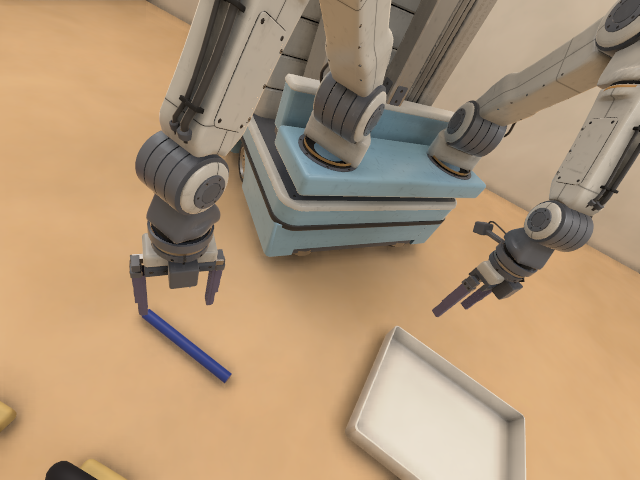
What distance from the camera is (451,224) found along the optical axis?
122.4cm

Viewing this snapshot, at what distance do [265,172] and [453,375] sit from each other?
0.641m

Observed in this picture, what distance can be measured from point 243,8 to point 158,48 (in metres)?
1.469

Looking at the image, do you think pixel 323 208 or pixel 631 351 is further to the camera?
pixel 631 351

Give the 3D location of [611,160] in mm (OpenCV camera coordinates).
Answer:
(388, -106, 407)

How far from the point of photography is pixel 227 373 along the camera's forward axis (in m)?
0.551

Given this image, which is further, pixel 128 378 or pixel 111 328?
pixel 111 328

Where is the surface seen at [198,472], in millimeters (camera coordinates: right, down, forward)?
(-184, 353, 463)

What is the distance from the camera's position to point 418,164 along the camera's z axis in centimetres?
73.3

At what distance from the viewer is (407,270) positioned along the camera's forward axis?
943 mm

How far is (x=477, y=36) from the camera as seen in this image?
125.5cm

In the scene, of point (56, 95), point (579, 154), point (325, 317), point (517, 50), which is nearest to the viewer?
point (579, 154)

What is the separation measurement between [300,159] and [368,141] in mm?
137

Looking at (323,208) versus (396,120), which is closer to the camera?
(323,208)

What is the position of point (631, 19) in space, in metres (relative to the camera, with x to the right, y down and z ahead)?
(0.406, -0.287, 0.398)

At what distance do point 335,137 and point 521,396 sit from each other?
787mm

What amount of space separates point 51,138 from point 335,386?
93.7cm

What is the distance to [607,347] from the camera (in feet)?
3.423

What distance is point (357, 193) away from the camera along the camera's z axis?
62.3cm

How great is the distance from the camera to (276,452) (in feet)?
1.688

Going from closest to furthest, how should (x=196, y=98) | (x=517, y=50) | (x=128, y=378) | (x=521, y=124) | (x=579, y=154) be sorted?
(x=196, y=98), (x=579, y=154), (x=128, y=378), (x=517, y=50), (x=521, y=124)

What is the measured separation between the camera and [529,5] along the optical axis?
1.150 m

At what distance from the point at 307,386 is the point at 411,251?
58.2cm
